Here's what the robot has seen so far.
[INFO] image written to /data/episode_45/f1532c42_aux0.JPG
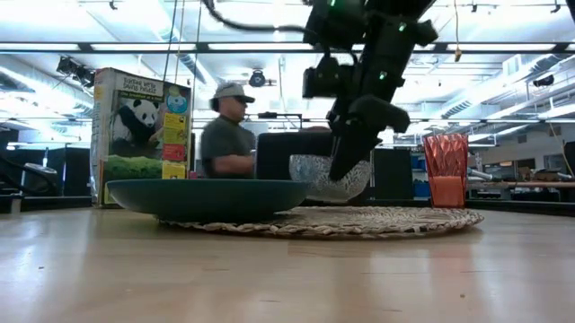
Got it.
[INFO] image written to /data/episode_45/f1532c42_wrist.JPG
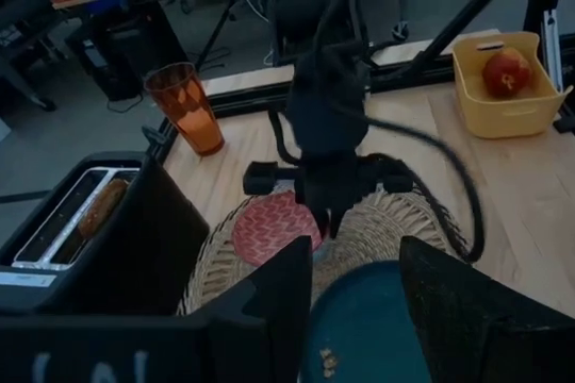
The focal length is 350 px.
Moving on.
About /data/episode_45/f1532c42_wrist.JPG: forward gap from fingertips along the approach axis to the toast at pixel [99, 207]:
24.8 cm.
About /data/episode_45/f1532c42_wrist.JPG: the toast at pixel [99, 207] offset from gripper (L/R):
Left 26.3 cm.
